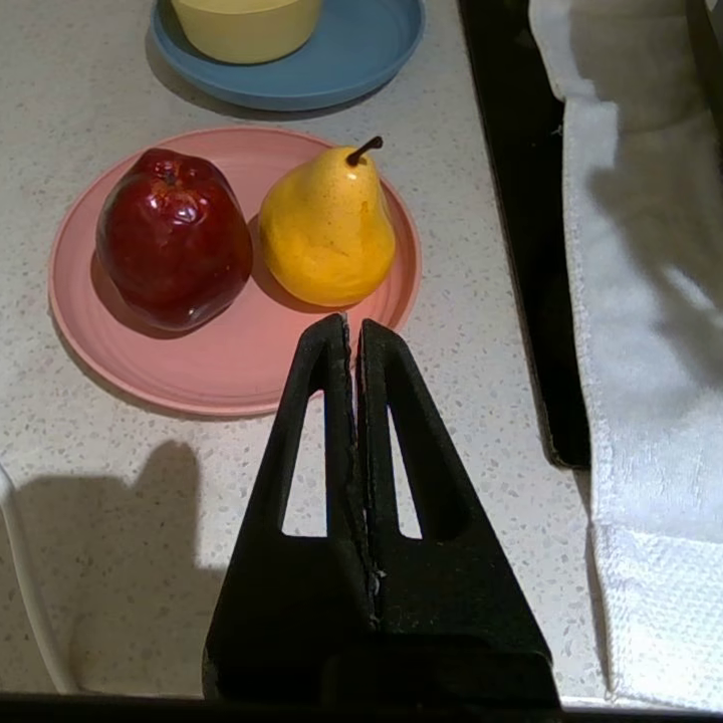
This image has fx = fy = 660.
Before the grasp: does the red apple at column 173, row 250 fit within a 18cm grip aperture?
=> yep
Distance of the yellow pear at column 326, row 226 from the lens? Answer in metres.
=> I'd say 0.303m.
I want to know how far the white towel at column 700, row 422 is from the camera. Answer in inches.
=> 12.4in.
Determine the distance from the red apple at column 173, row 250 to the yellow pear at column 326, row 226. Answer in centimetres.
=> Around 7.2cm.
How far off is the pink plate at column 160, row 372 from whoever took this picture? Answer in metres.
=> The depth is 0.331m.
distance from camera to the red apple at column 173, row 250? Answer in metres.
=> The depth is 0.288m.
